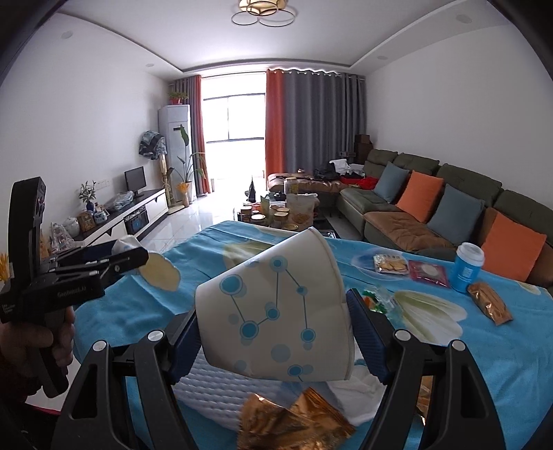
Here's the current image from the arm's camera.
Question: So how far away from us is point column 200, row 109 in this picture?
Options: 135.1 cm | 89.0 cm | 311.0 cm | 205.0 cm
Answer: 311.0 cm

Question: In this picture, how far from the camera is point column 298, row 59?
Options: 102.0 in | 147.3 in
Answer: 102.0 in

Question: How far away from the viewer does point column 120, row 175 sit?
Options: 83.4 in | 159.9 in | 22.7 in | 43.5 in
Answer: 83.4 in

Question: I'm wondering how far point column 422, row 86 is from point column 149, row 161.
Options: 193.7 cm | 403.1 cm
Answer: 403.1 cm

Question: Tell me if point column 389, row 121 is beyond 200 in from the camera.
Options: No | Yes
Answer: No

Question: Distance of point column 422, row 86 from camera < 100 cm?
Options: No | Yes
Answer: No

